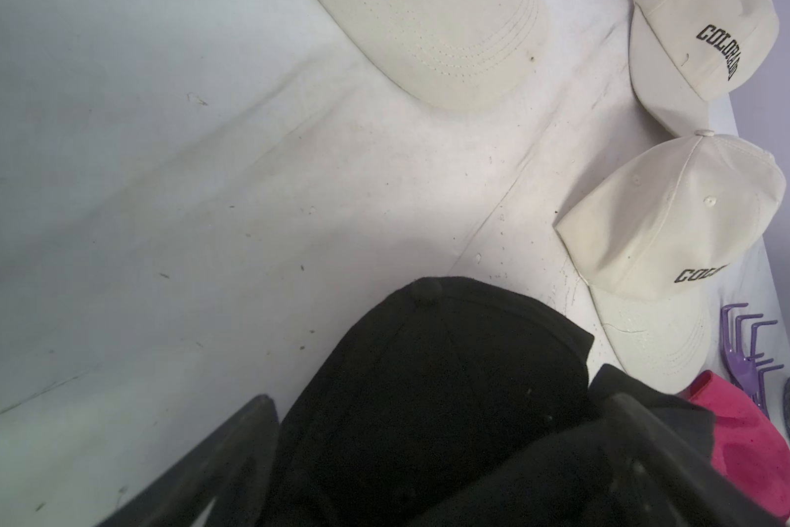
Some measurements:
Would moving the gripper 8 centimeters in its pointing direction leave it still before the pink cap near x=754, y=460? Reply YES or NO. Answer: YES
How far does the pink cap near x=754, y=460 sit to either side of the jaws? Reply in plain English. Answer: Measured left/right from the fingertips, the pink cap near x=754, y=460 sits 26.4 centimeters right.
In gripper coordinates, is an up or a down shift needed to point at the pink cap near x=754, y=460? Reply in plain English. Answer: To aim directly at the pink cap near x=754, y=460, the end effector must shift, in its own frame, down.
